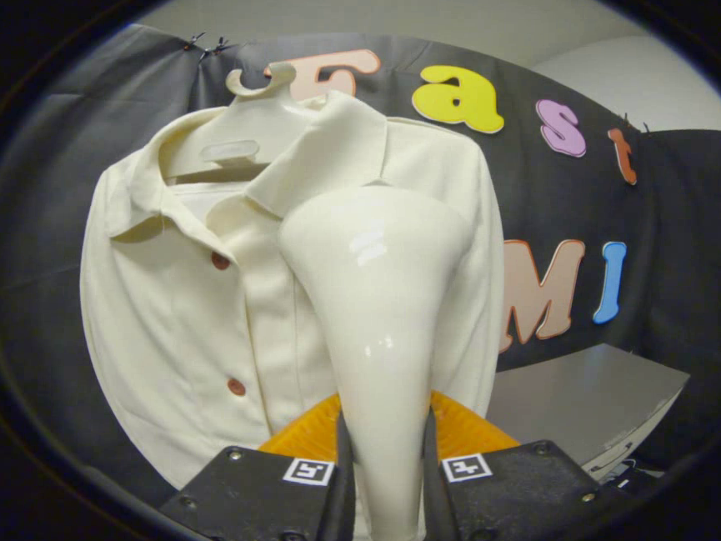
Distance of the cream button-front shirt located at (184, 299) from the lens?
About 6 in.
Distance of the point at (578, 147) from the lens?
About 20 in.
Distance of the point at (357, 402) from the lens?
About 4 in.
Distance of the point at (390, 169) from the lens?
About 7 in.
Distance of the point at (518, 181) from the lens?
About 20 in.
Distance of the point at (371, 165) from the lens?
About 7 in.
